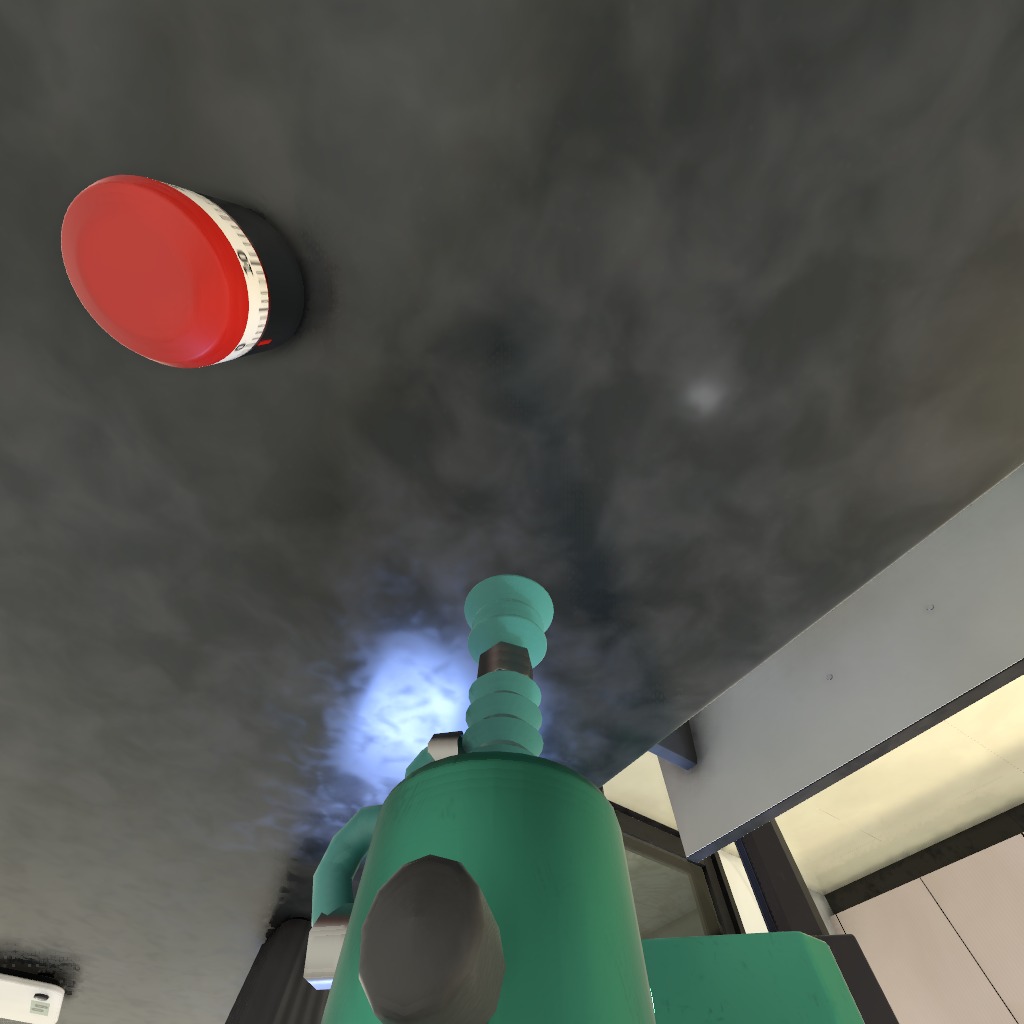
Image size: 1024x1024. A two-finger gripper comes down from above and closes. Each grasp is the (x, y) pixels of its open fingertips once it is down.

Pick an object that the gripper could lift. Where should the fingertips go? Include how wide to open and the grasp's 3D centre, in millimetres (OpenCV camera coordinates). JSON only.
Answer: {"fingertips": [[164, 153], [229, 385]], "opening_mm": 83, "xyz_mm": [-127, -94, 177]}

